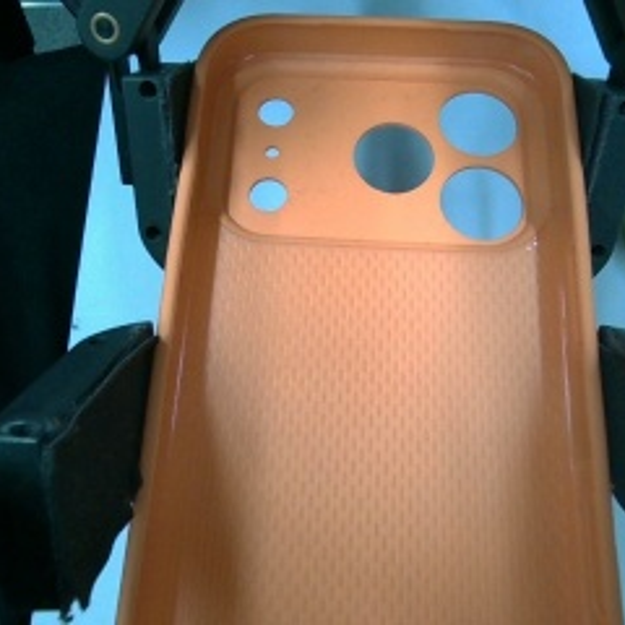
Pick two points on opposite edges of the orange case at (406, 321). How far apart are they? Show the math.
True span: about 6.6 cm
Edges: (162, 321), (592, 321)
Span in pixels = 592 - 162 = 430 px
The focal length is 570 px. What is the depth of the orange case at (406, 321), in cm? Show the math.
Depth = focal length * true span / span in pixels = 570 * 6.6 / 430 = 8.7 cm
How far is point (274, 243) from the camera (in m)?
0.100
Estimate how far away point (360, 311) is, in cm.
9.5
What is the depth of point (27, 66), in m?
0.262
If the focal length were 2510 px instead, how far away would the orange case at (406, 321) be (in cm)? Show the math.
Depth = focal length * true span / span in pixels = 2510 * 6.6 / 430 = 38.5 cm
